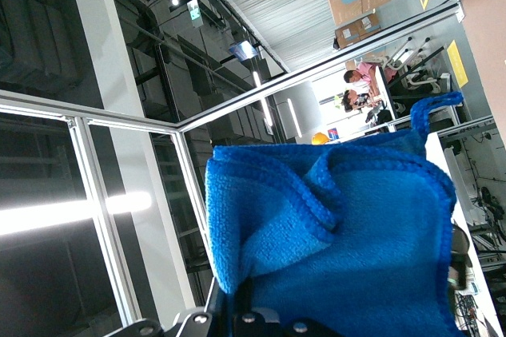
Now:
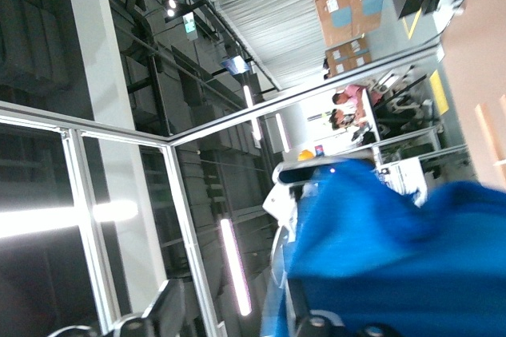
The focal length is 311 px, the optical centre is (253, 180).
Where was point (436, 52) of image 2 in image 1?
[454, 13]
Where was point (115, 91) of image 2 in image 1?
[124, 83]
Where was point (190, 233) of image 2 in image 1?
[205, 220]
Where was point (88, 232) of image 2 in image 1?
[101, 224]
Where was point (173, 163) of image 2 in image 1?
[184, 150]
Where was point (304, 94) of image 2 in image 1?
[312, 70]
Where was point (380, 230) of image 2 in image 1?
moved
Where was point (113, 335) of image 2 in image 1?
on the gripper
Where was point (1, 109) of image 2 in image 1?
[5, 98]
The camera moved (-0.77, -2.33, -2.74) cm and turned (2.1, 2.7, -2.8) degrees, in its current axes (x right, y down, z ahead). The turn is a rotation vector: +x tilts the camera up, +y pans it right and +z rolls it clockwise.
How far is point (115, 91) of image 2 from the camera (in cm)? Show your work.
In image 1: (124, 83)
Lens distortion: small
With the camera's turn undone = (124, 83) rotated by (-2.1, -2.7, 2.8) degrees = (113, 87)
Parallax in y = 87 − 91 = -4 px, too small to triangulate
Estimated depth ≈ 252.3 cm
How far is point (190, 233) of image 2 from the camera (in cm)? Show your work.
In image 1: (205, 220)
Lens distortion: small
With the camera's turn undone = (205, 220) rotated by (-2.1, -2.7, 2.8) degrees = (187, 229)
Parallax in y = 229 − 233 = -4 px, too small to triangulate
Estimated depth ≈ 133.7 cm
